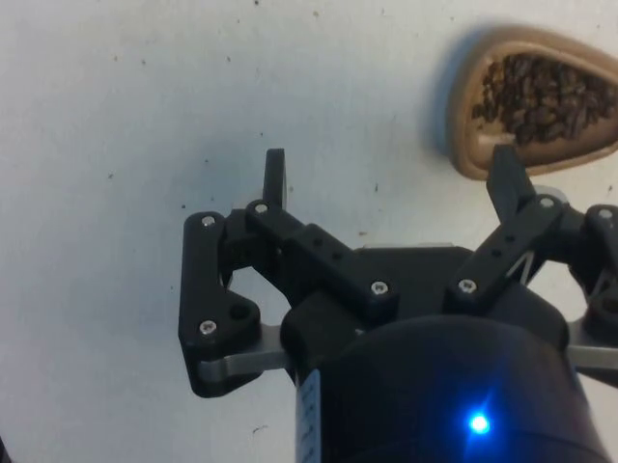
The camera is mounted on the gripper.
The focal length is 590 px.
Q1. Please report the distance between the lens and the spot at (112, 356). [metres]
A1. 0.440 m or so.

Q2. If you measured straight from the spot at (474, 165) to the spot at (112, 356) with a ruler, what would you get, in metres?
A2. Roughly 0.298 m.

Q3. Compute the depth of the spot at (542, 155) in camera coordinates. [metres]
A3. The spot at (542, 155) sits about 0.304 m away.

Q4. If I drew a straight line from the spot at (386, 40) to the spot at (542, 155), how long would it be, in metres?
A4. Estimated: 0.100 m.

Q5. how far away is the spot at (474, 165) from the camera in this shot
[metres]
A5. The camera is 0.298 m from the spot at (474, 165).

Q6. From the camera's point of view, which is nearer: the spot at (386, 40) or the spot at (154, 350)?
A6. I'd say the spot at (386, 40).

